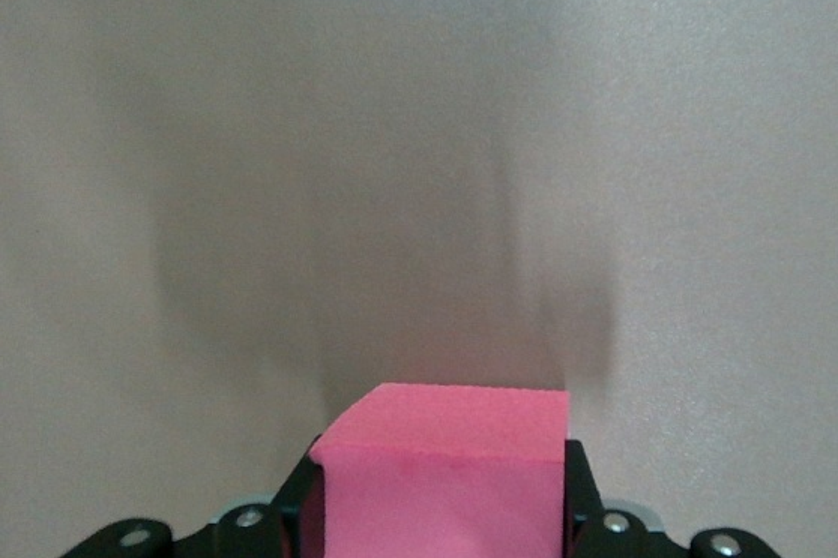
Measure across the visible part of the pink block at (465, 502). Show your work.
Actual size ≈ 5.4 cm
Opposite edges: (326, 501), (561, 503)
Size in the image = √((561 − 326)² + (503 − 501)²) = 235 px
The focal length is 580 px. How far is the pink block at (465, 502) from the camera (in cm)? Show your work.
Distance = focal length × actual size / size in the image = 580 × 5.4 / 235 = 13.3 cm
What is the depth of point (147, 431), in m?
0.197
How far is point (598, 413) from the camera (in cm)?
18.4
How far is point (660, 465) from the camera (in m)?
0.183
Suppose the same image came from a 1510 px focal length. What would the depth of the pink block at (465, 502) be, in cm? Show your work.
Distance = focal length × actual size / size in the image = 1510 × 5.4 / 235 = 34.7 cm
